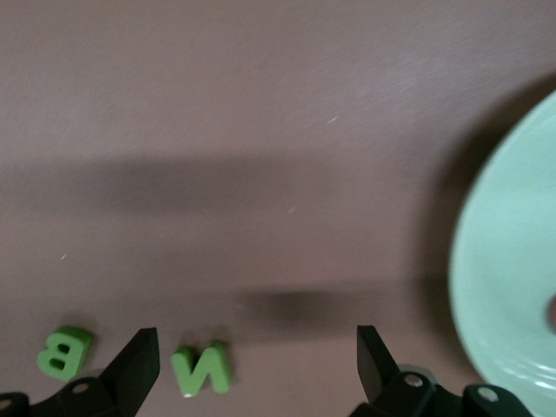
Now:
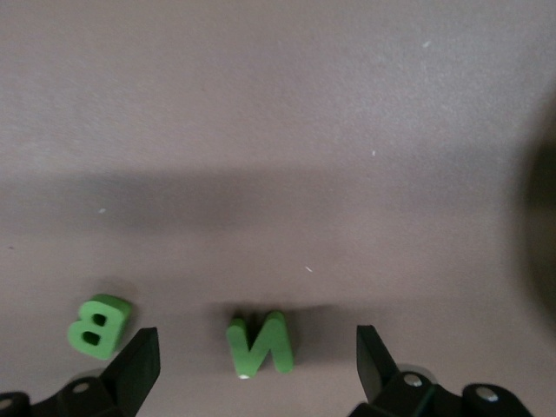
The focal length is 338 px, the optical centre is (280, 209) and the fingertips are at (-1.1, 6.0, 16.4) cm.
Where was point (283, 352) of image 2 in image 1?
[220, 375]
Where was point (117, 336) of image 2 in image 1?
[79, 362]
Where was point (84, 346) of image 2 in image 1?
[52, 370]
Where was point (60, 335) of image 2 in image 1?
[30, 361]
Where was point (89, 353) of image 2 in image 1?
[56, 376]
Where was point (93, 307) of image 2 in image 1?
[58, 338]
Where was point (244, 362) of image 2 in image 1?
[187, 384]
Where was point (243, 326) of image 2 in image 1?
[187, 354]
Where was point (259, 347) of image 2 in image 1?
[199, 371]
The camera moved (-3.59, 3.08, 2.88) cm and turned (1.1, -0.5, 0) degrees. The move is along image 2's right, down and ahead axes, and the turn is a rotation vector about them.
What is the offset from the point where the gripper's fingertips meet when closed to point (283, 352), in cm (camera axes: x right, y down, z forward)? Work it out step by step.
In image 1: (220, 375)
Lens distortion: small
Without the rotation = (220, 375) rotated by (-1.1, 0.5, 0) degrees = (222, 383)
Shift in x = 222 − 283 = -61 px
Pixels from centre = 222 − 280 = -58 px
Depth = (focal length × move right − pixels from centre × move ahead) / shift = (338 × (-3.59) − (-58) × 2.88) / (-61) = (-1213.42 − (-167.04)) / (-61) = -1046.38 / (-61) = 17.2 cm
Right of the camera = (x − centre x) × depth / focal length = (283 − 280) × 17.2 / 338 = 0.2 cm
Down from the camera = (y − centre y) × depth / focal length = (352 − 209) × 17.2 / 338 = 7.3 cm
From the fingertips = (right, down, depth) − fingertips = (0.2, 7.3, 17.2) − (-1.1, 6.0, 16.4) = (1.3, 1.3, 0.8) cm
Between the fingers? maybe
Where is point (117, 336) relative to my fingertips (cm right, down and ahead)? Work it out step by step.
In image 1: (79, 362)
Lens distortion: small
Without the rotation = (79, 362) rotated by (-1.1, 0.5, 0) degrees = (81, 369)
Shift in x = 81 − 117 = -36 px
Pixels from centre = 81 − 280 = -199 px
Depth = (focal length × move right − pixels from centre × move ahead) / shift = (338 × (-3.59) − (-199) × 2.88) / (-36) = (-1213.42 − (-573.12)) / (-36) = -640.3 / (-36) = 17.8 cm
Right of the camera = (x − centre x) × depth / focal length = (117 − 280) × 17.8 / 338 = -8.6 cm
Down from the camera = (y − centre y) × depth / focal length = (336 − 209) × 17.8 / 338 = 6.7 cm
From the fingertips = (right, down, depth) − fingertips = (-8.6, 6.7, 17.8) − (-1.1, 6.0, 16.4) = (-7.5, 0.7, 1.4) cm
Between the fingers? no
